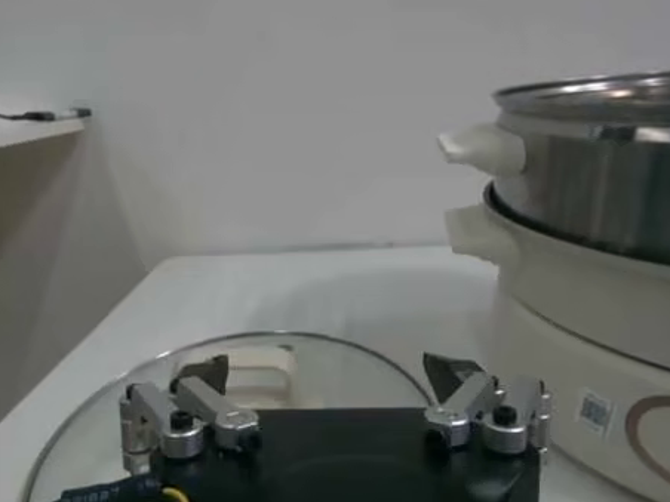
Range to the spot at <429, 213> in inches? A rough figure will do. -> around 27 inches
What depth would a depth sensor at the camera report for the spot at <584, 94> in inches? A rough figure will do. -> around 16 inches
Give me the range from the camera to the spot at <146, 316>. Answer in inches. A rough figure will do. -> around 21 inches
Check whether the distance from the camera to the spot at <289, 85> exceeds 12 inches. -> yes
